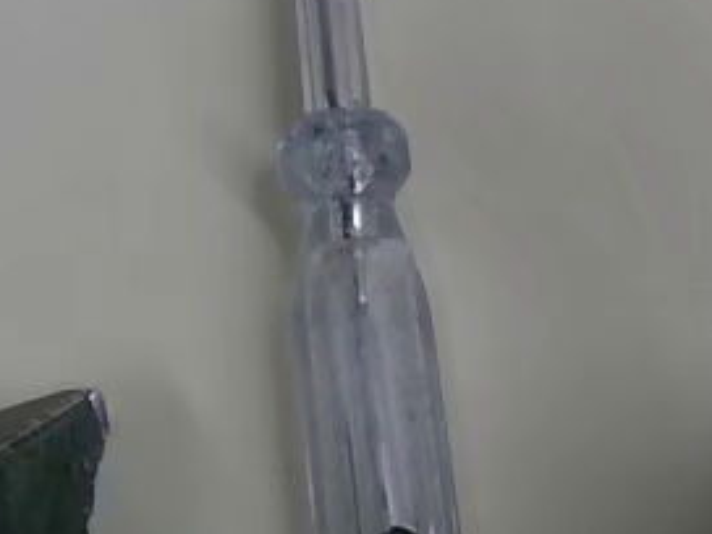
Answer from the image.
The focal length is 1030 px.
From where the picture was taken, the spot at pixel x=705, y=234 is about 108 millimetres away.
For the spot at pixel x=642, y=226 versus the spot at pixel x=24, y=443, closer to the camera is the spot at pixel x=24, y=443.
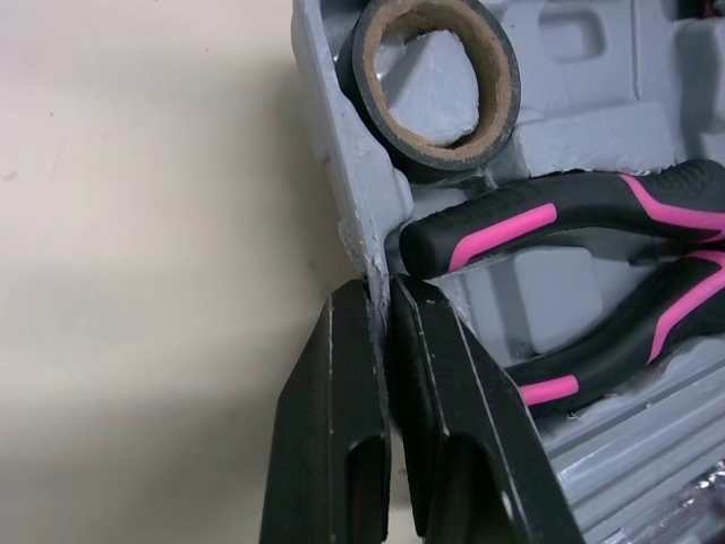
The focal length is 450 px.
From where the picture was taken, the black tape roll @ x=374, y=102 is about 92 millimetres away.
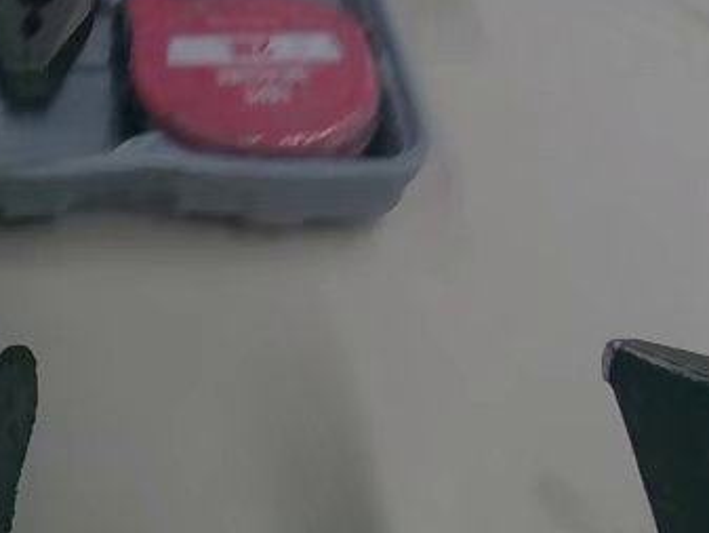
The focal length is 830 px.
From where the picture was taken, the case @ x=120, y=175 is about 170 millimetres away.
